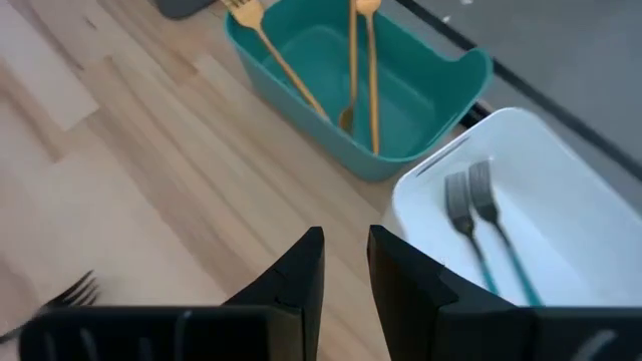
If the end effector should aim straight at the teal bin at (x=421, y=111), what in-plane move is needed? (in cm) right by 9; up by 1
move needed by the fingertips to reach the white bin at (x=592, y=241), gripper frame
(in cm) right by 20; down by 7; forward by 12
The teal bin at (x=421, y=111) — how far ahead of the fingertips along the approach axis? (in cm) 24
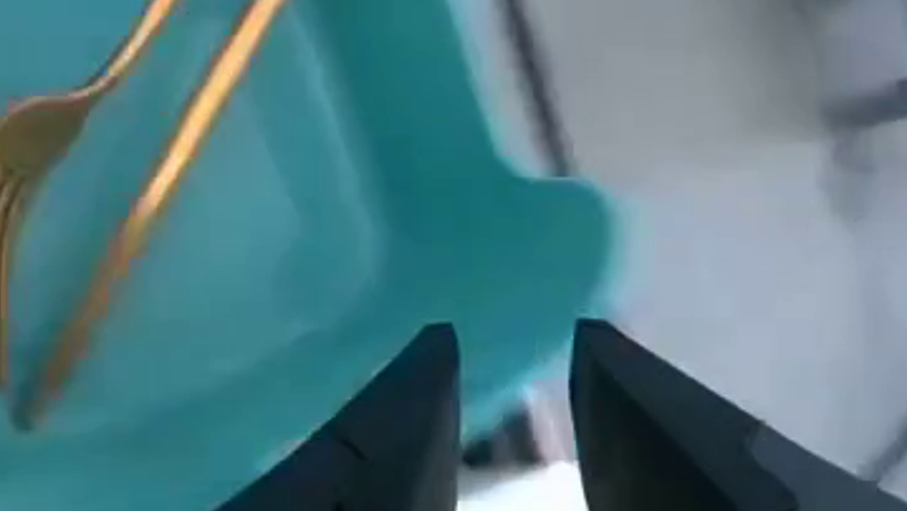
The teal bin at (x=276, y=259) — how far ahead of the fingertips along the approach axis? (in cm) 10
